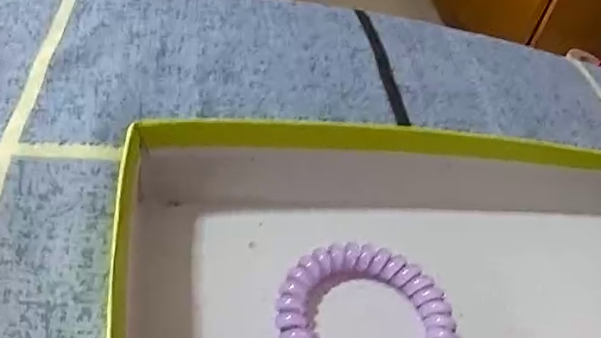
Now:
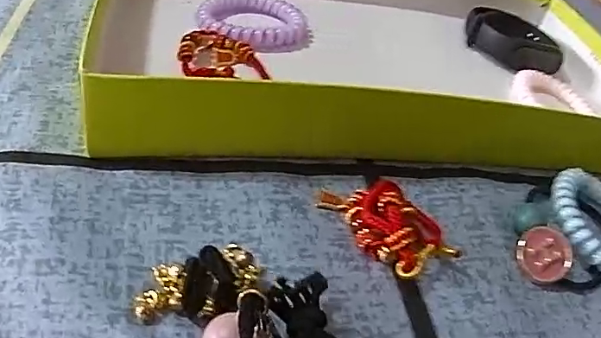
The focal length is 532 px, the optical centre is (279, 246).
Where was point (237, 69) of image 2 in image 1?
out of view
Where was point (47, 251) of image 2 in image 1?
out of view
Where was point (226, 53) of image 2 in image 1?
out of view
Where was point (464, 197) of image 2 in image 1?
out of view
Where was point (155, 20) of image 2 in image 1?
[199, 306]
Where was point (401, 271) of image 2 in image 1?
out of view
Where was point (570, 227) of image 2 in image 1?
out of view
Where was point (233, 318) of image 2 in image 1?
out of view
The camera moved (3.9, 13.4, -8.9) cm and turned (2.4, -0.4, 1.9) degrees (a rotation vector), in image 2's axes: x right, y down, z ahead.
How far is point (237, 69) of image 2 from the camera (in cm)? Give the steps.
In image 1: out of view, so can't triangulate
Depth ≈ 21.5 cm
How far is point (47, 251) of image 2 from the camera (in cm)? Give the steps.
In image 1: out of view, so can't triangulate
Depth ≈ 14.4 cm
